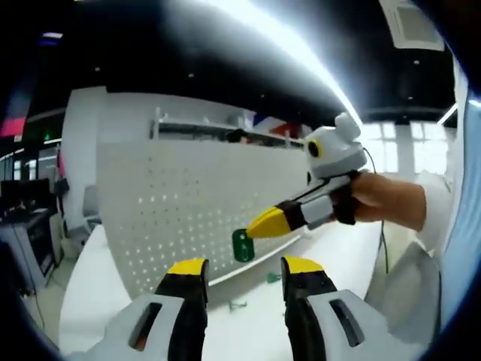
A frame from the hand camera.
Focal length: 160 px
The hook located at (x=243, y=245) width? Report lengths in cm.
2.3 cm.
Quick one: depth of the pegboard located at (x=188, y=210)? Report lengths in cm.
33.3 cm.
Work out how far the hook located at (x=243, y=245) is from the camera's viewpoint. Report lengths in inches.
6.5 in.
